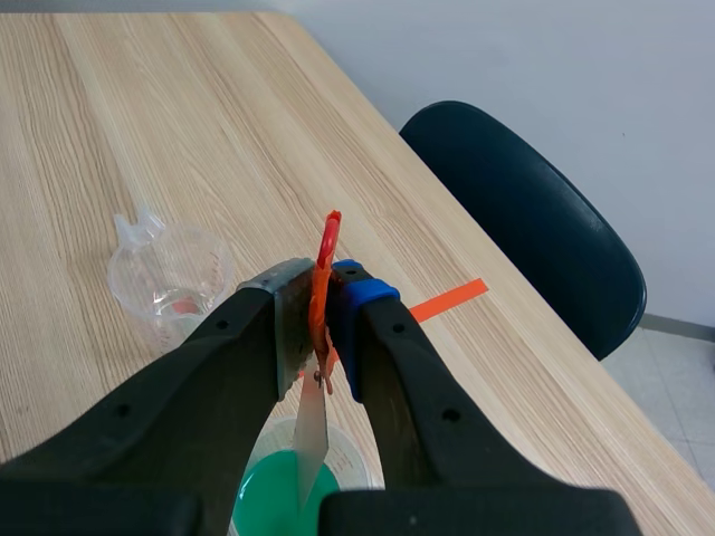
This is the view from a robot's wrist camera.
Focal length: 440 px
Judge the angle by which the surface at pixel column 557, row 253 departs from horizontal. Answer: Approx. 59 degrees.
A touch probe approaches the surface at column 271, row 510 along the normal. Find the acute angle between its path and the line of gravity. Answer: Approx. 14 degrees.
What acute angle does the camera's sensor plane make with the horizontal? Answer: Approx. 39 degrees.
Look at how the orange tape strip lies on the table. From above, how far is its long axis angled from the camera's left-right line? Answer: Approx. 31 degrees.
